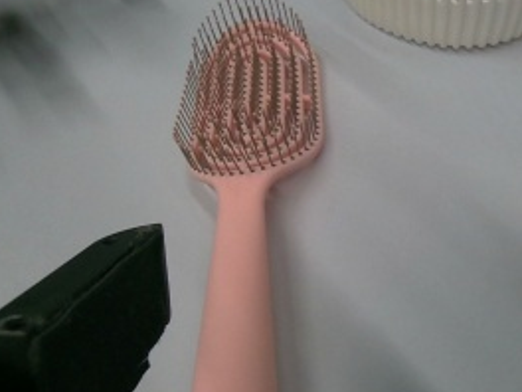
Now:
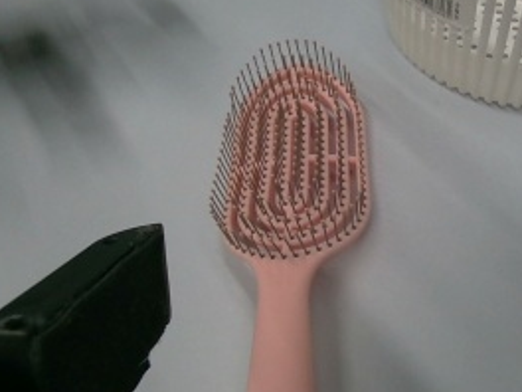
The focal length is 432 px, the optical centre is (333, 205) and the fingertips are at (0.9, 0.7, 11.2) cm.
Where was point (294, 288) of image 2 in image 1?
[251, 196]
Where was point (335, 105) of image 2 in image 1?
[290, 53]
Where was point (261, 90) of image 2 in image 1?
[222, 42]
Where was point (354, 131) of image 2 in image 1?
[308, 74]
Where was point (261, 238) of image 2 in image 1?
[223, 161]
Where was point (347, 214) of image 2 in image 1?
[300, 139]
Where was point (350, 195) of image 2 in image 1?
[304, 125]
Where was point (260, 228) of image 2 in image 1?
[221, 155]
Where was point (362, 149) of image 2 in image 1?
[315, 89]
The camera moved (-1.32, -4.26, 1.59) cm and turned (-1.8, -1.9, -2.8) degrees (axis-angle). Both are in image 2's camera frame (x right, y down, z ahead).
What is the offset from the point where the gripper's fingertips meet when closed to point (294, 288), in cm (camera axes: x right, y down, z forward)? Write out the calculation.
Match in image 1: (251, 196)
Lens distortion: small
With the camera's turn undone = (251, 196) rotated by (1.8, 1.9, 2.8) degrees = (267, 179)
Disparity in y = 179 - 288 = -109 px
Pixels from centre = 179 - 205 = -26 px
Depth = (focal length · move down - pixels from centre · move ahead) / disparity = (432 · (-4.26) - (-26) · 1.59) / (-109) = (-1840.32 - (-41.34)) / (-109) = -1798.98 / (-109) = 16.5 cm
Right of the camera = (x - centre x) · depth / focal length = (294 - 333) · 16.5 / 432 = -1.5 cm
Down from the camera = (y - centre y) · depth / focal length = (288 - 205) · 16.5 / 432 = 3.2 cm
From the fingertips = (right, down, depth) - fingertips = (-1.5, 3.2, 16.5) - (0.9, 0.7, 11.2) = (-2.4, 2.5, 5.3) cm
Is that point where the fingertips would close? no
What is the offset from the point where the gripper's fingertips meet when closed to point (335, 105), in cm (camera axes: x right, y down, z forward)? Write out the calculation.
Match in image 1: (290, 53)
Lens distortion: small
With the camera's turn undone = (290, 53) rotated by (1.8, 1.9, 2.8) degrees = (312, 36)
Disparity in y = 36 - 105 = -69 px
Pixels from centre = 36 - 205 = -169 px
Depth = (focal length · move down - pixels from centre · move ahead) / disparity = (432 · (-4.26) - (-169) · 1.59) / (-69) = (-1840.32 - (-268.71)) / (-69) = -1571.61 / (-69) = 22.8 cm
Right of the camera = (x - centre x) · depth / focal length = (335 - 333) · 22.8 / 432 = 0.1 cm
Down from the camera = (y - centre y) · depth / focal length = (105 - 205) · 22.8 / 432 = -5.3 cm
From the fingertips = (right, down, depth) - fingertips = (0.1, -5.3, 22.8) - (0.9, 0.7, 11.2) = (-0.8, -6.0, 11.6) cm
Is that point where the fingertips would close? no
